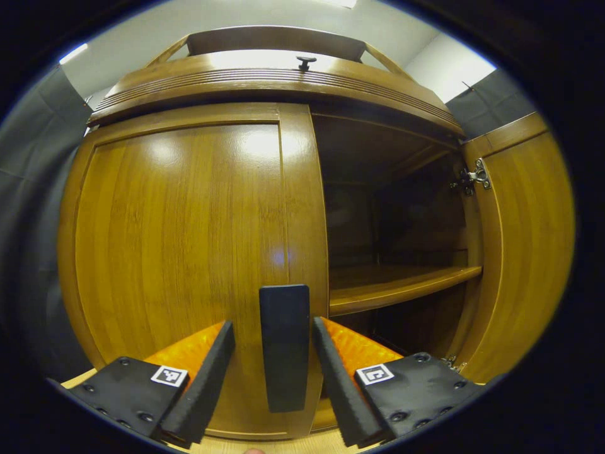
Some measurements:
**Is point 192,279 at a shallower depth than point 383,324?
A. No B. Yes**
B

**is point 200,270 nearer to camera compared to point 333,112
A. No B. Yes**
B

**Report the depth value at point 432,246.
A. 13.0 in B. 6.1 in C. 2.9 in**
A

**Please report the distance between the lens and point 169,183.
A. 3.0 in B. 1.7 in C. 5.4 in**
C

**Distance of point 325,147 from the lens?
A. 5.0 in B. 23.2 in C. 2.3 in D. 10.7 in**
D

